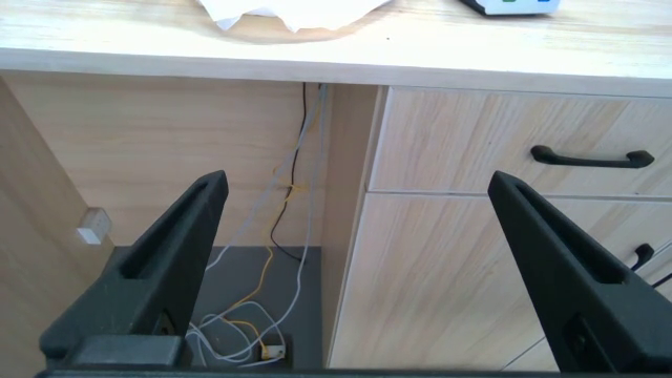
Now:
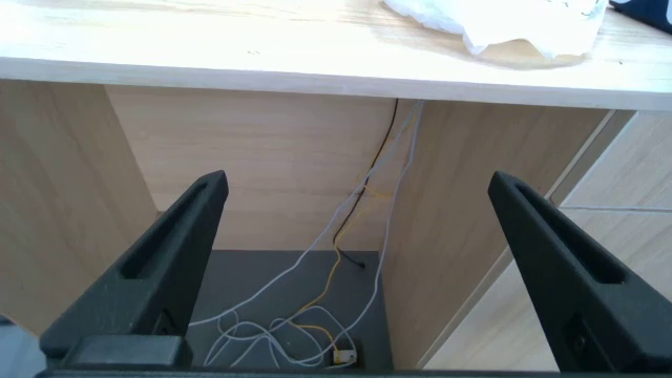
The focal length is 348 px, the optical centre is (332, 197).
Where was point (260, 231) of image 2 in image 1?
hidden
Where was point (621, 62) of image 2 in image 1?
[388, 37]
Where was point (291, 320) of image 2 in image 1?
[223, 316]
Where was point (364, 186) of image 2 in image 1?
[292, 180]
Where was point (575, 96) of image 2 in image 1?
[317, 70]
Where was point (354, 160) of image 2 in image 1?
[274, 153]
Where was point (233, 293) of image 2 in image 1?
hidden
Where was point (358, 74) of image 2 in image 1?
[81, 51]
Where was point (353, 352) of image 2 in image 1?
[282, 347]
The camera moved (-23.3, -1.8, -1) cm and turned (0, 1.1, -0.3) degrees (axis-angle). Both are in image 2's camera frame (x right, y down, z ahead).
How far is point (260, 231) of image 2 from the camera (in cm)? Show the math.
Same point in image 1: hidden, so can't triangulate
Depth by eye ≈ 116.2 cm
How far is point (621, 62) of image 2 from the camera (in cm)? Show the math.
Same point in image 1: (388, 37)
Lens distortion: small
Without the rotation = (388, 37) rotated by (0, -1.1, 0.3) degrees = (382, 38)
Parallax in x = 382 - 621 = -239 px
Pixels from centre = 382 - 332 = 50 px
Depth = (focal length * move right - pixels from centre * move ahead) / parallax = (348 * (-23.3) - 50 * (-1)) / (-239) = (-8108.4 - (-50)) / (-239) = -8058.4 / (-239) = 33.7 cm
